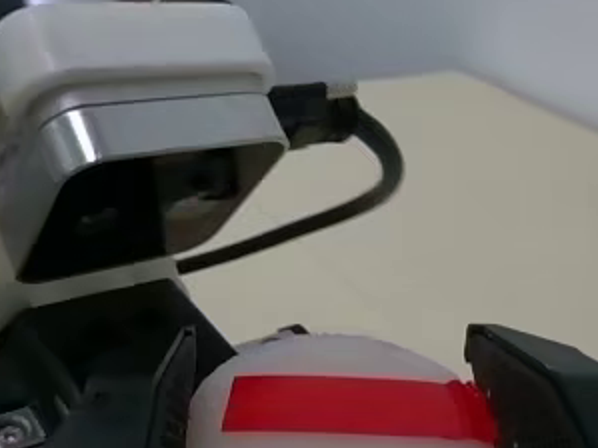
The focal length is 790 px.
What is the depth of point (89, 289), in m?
0.162
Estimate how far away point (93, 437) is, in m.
0.073
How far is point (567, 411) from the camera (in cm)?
7.2
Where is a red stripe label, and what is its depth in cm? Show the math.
Location: (269, 405)
Endpoints: (229, 402), (491, 412)
Apparent size = √((491 − 229)² + (412 − 402)²) = 262 px
True size ≈ 3.2 cm
Distance from the camera = focal length × true size ÷ apparent size = 790 × 3.2 ÷ 262 = 9.6 cm
